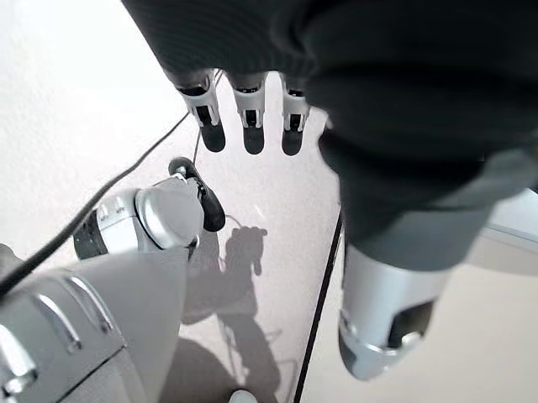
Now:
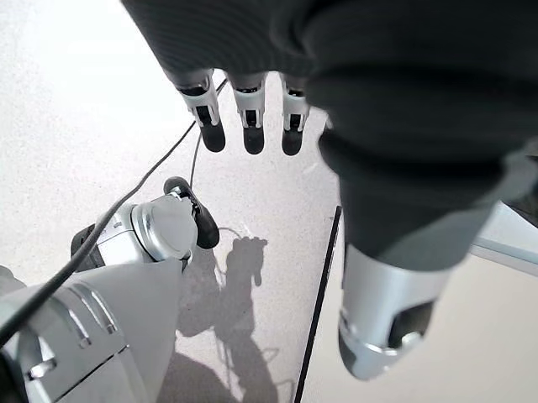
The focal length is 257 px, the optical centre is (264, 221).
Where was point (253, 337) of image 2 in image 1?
[256, 320]
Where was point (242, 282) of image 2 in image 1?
[244, 268]
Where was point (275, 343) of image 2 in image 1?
[278, 325]
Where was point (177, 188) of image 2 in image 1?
[183, 168]
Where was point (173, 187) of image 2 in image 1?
[178, 167]
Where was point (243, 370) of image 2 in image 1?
[245, 351]
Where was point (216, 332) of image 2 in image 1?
[218, 314]
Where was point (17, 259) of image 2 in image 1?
[18, 238]
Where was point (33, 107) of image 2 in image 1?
[32, 80]
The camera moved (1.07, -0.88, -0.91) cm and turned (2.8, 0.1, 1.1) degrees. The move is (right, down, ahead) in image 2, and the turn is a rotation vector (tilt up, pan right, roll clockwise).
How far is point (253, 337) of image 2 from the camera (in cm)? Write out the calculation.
Same point in image 1: (256, 320)
Lens distortion: small
With the camera's turn undone = (256, 320) rotated by (-2.8, -0.1, -1.1) degrees = (257, 335)
Parallax in x = 257 - 253 = 4 px, too small to triangulate
Estimated depth ≈ 68.6 cm
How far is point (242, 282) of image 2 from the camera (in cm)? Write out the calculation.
Same point in image 1: (244, 268)
Lens distortion: small
With the camera's turn undone = (244, 268) rotated by (-2.8, -0.1, -1.1) degrees = (244, 281)
Parallax in x = 244 - 242 = 2 px, too small to triangulate
Estimated depth ≈ 66.8 cm
